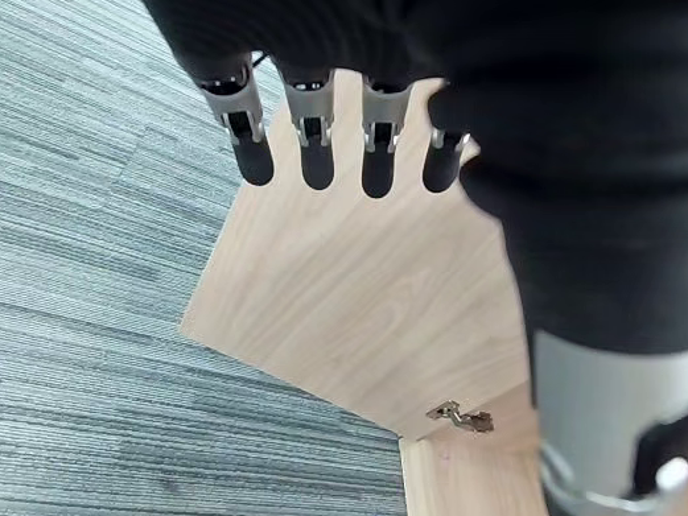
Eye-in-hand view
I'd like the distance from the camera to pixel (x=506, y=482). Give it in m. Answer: Around 0.599 metres.
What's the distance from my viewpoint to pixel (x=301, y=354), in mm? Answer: Around 482 millimetres.
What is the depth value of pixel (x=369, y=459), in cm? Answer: Around 56.4 centimetres.
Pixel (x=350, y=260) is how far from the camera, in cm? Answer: Around 37.6 centimetres.
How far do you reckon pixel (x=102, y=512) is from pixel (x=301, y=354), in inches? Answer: Around 9.6 inches.
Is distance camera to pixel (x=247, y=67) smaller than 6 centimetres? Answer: No.
